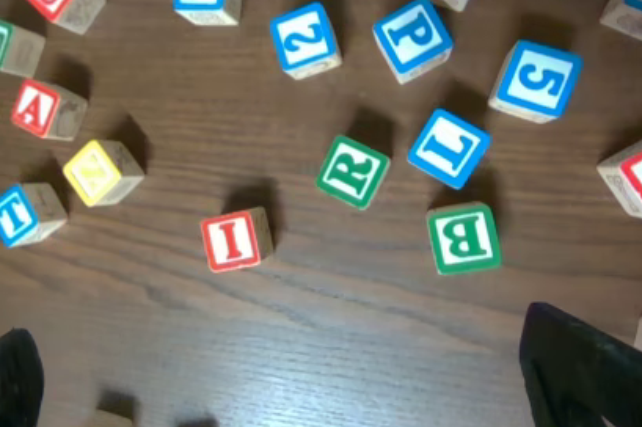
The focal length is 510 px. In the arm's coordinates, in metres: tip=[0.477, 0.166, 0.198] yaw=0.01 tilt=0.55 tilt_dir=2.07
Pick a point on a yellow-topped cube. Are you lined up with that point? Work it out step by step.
Yellow-topped cube: at (104, 173)
Spot straight below the gripper: (364, 258)
Error right in the picture ≈ -0.150 m
Error up in the picture ≈ 0.046 m
Picture right, in the arm's axes = (cos(yaw), sin(yaw)) = (cos(0.01), sin(0.01)) = (1.000, 0.010)
Picture up, in the arm's axes = (-sin(yaw), cos(yaw)) = (-0.010, 1.000)
Move = error right · picture right + error up · picture up = -0.150 · (1.000, 0.010) + 0.046 · (-0.010, 1.000) = (-0.150, 0.044) m
Target = tip + move = (0.477, 0.166) + (-0.150, 0.044) = (0.327, 0.210) m
Length of the move = √((-0.150)² + 0.044²) = 0.156 m
Lined up (within 0.02 m)? 0.156 ≥ 0.02, so no
